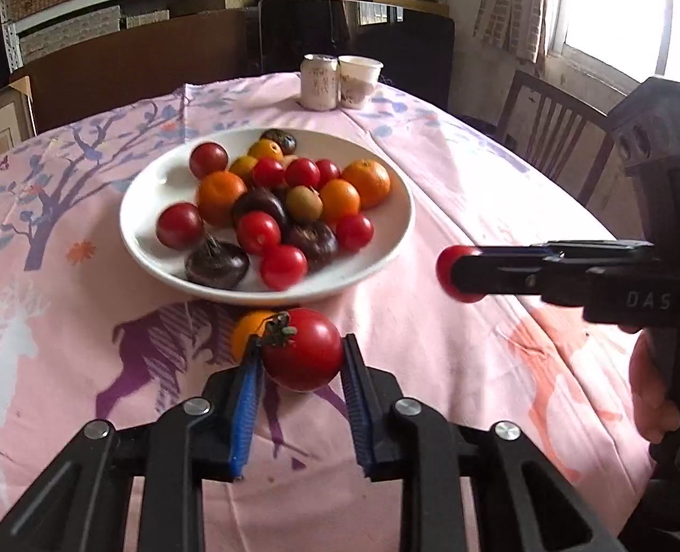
the desk at (441, 367) camera range (m) ... 0.212
the green stem at (279, 329) camera range (m) ... 0.105
distant one of the white plate at (155, 189), the spot at (71, 407) ... white plate at (155, 189)
nearest to cam (the paper cup at (360, 81)|the spot at (380, 183)) ... spot at (380, 183)
the desk at (441, 367) distance from the white plate at (155, 189) (m) ... 0.290
the spot at (470, 11) distance to camera (m) ... 1.139
